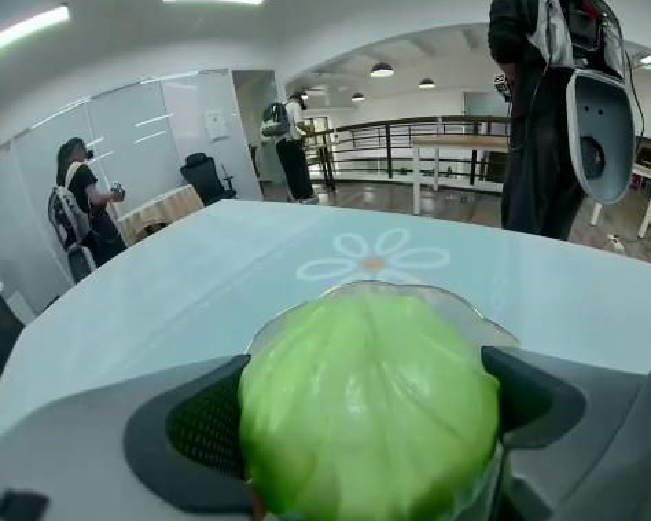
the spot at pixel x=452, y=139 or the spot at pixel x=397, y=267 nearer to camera The spot at pixel x=397, y=267 sits closer.
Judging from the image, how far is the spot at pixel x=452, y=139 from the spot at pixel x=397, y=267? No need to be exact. Just about 6 feet.
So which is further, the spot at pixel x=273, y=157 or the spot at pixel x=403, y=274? My answer is the spot at pixel x=273, y=157.
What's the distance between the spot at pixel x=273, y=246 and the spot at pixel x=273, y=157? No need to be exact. roughly 14 feet
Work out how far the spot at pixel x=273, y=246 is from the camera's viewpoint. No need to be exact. Around 1 foot.
